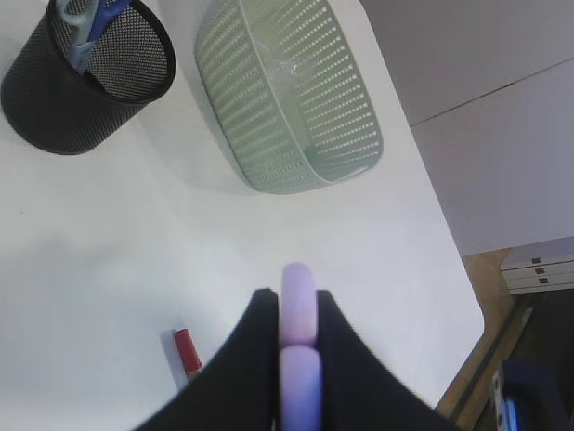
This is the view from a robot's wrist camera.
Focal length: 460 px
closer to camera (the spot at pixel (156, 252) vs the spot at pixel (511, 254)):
spot at pixel (156, 252)
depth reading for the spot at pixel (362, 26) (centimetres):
72.8
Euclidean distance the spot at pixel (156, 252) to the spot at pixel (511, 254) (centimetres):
289.7
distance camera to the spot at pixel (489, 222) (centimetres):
127.5
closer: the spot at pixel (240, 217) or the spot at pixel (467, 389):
spot at pixel (240, 217)
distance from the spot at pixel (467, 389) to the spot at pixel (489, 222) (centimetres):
123.9
